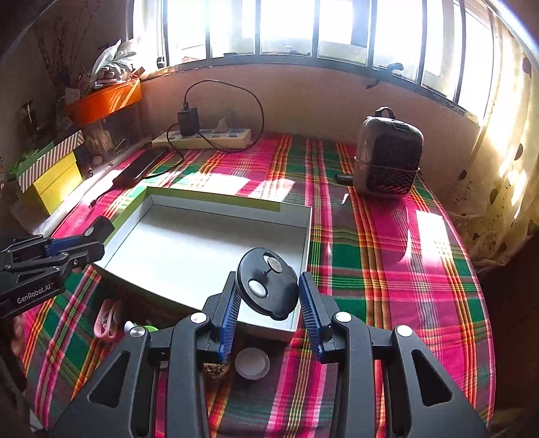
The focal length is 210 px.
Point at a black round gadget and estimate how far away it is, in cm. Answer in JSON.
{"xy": [266, 283], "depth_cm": 11.2}
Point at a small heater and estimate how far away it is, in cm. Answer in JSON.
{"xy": [390, 145], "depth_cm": 24.7}
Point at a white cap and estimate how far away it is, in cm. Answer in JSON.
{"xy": [251, 362], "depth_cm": 13.5}
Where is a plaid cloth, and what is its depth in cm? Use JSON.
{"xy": [393, 262], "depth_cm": 22.4}
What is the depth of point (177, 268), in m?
0.21
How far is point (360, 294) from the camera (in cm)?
19.3
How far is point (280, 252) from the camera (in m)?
0.23
